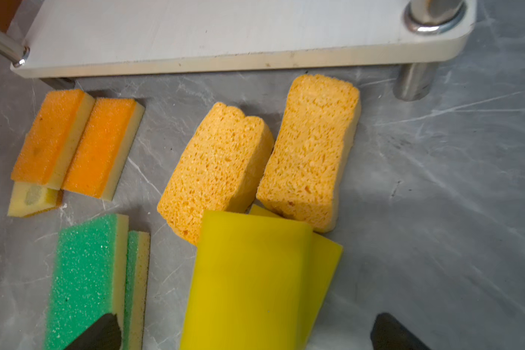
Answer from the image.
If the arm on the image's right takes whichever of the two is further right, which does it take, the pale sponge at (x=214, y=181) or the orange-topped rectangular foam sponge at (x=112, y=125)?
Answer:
the pale sponge
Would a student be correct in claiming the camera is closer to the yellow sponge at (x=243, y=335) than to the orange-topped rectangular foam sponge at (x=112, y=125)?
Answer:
yes
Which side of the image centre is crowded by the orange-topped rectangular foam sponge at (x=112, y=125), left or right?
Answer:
left
